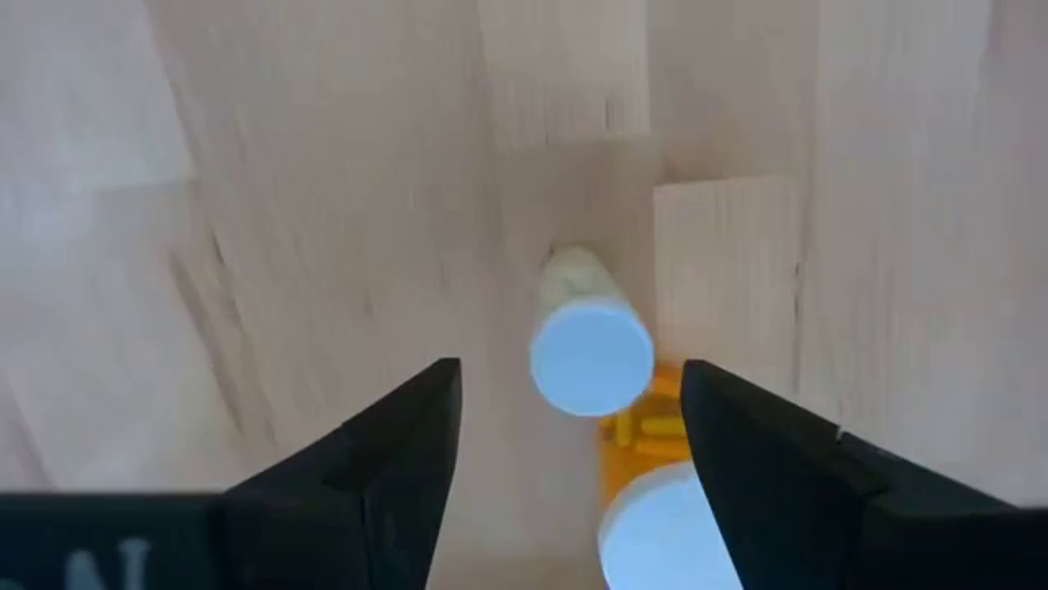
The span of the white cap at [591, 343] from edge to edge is 2.6 centimetres.
